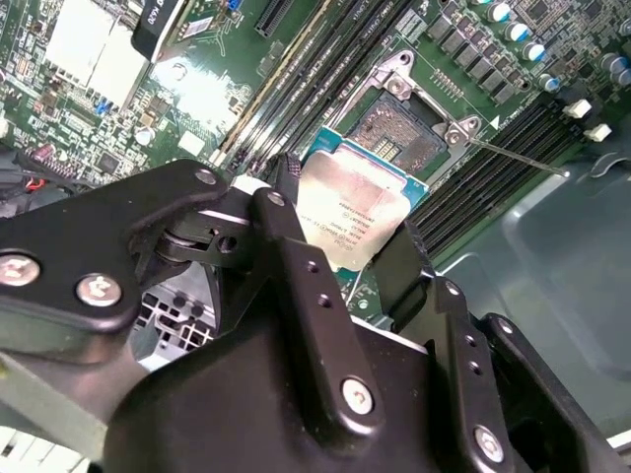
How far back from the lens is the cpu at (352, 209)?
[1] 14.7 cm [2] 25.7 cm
1
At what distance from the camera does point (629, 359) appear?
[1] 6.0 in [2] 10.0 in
1
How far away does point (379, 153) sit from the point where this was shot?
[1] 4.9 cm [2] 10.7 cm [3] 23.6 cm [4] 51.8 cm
3
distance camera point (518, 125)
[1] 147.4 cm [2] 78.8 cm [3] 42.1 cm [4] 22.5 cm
4
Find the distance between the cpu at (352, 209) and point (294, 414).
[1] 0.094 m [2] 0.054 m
1
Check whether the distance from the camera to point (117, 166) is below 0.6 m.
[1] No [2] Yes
2
